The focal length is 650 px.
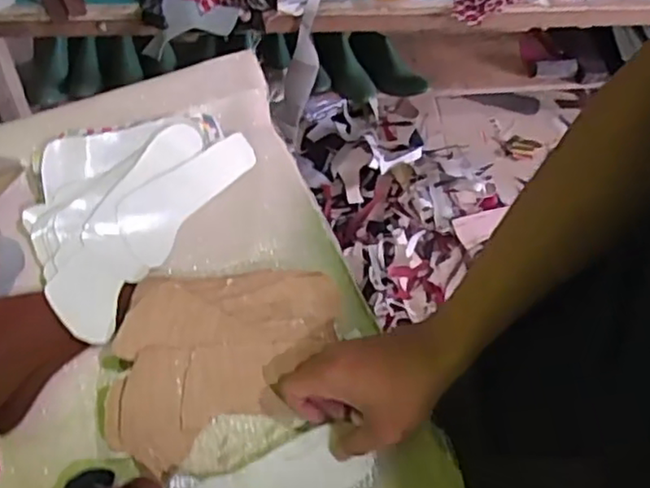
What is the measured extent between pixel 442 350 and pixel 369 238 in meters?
1.011

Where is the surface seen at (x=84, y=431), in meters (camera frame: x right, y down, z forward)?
(-0.209, 0.161, 0.565)

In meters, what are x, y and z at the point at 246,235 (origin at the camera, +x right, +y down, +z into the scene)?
(-0.079, -0.010, 0.653)

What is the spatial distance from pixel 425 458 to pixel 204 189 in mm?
317

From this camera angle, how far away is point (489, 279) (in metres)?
0.495

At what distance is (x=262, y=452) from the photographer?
0.578 metres

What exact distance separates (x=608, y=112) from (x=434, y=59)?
109.4cm

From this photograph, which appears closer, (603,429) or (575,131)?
(603,429)

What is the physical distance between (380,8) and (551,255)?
638 millimetres

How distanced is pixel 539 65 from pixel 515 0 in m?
0.502

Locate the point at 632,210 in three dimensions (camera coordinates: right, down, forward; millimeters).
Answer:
(197, -24, 449)

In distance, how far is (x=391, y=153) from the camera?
5.213ft

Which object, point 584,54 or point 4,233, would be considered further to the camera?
point 584,54

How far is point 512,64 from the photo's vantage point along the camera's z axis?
150.3cm

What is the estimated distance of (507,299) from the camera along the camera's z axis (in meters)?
0.491

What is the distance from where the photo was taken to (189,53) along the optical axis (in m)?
1.233

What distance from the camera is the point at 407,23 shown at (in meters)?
1.022

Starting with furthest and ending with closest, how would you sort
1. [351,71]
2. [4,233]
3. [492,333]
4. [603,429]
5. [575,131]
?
[351,71], [4,233], [492,333], [575,131], [603,429]

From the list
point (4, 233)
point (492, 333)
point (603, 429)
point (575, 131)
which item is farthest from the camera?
point (4, 233)

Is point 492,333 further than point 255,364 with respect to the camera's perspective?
No

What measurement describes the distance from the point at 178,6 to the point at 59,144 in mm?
387

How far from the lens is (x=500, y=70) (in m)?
1.497

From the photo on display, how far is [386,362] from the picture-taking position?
0.512 meters
